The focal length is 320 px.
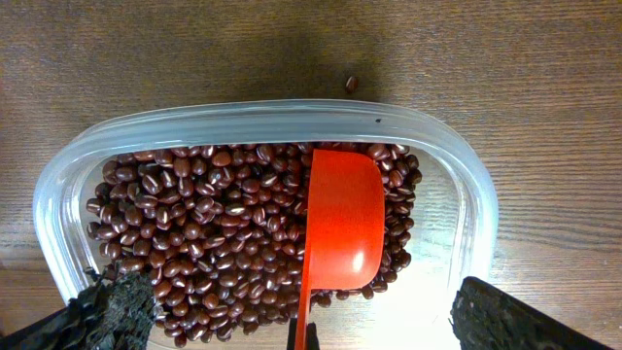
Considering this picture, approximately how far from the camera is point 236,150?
12.4 cm

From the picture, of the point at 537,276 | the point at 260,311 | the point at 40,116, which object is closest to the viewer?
the point at 260,311

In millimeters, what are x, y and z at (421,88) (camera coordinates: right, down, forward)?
(58, -44, 162)

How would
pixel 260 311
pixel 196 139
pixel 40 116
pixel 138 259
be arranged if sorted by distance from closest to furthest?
pixel 196 139 < pixel 138 259 < pixel 260 311 < pixel 40 116

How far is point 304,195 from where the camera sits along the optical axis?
0.425 feet

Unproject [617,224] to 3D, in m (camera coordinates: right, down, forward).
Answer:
(0.187, 0.030, 0.189)

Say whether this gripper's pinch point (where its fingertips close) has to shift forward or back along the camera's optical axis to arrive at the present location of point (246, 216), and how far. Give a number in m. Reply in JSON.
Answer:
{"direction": "forward", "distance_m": 0.034}

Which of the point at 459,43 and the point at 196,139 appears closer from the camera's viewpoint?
the point at 196,139

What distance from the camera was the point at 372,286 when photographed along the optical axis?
0.521ft

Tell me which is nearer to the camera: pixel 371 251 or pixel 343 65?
pixel 371 251

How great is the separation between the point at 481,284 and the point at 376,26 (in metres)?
0.12

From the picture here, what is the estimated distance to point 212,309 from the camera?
0.458 feet

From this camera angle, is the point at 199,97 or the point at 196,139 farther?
the point at 199,97

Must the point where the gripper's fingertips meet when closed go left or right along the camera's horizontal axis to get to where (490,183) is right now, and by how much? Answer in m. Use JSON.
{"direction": "right", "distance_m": 0.057}

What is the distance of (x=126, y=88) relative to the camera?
6.48 inches

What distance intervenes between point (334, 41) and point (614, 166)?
171 mm

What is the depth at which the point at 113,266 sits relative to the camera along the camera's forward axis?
12.7cm

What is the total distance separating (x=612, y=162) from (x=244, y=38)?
0.692ft

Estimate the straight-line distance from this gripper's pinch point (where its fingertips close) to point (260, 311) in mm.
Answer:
63

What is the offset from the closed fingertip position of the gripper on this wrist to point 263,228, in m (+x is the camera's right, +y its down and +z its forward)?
(-0.019, -0.012, 0.040)

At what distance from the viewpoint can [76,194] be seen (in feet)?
0.36

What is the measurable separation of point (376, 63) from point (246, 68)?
6.6 centimetres

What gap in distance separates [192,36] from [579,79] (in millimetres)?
196

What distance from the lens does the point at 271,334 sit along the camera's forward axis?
231mm

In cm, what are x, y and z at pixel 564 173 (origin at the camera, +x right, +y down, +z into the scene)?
(14.5, 0.0, 17.7)

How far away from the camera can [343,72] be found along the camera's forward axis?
15.9 cm

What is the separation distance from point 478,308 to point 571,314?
201mm
